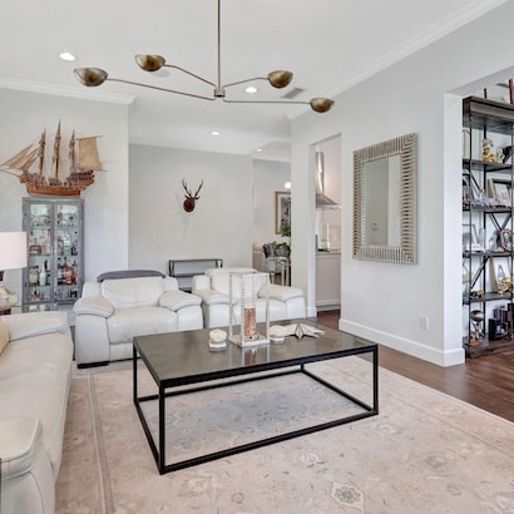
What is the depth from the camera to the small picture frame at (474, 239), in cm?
384.4
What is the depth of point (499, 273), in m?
4.164
